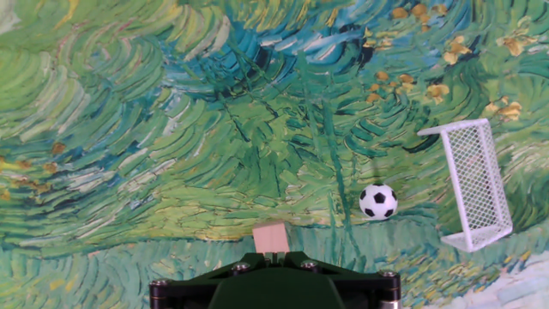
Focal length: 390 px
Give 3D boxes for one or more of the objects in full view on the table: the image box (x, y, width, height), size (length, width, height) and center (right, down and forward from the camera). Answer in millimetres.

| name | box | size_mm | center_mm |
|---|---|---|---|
| black and white soccer ball | [359, 185, 39, 35] | [31, 30, 34] | [99, 45, 377] |
| white toy soccer goal | [418, 119, 94, 133] | [119, 85, 61] | [189, 24, 366] |

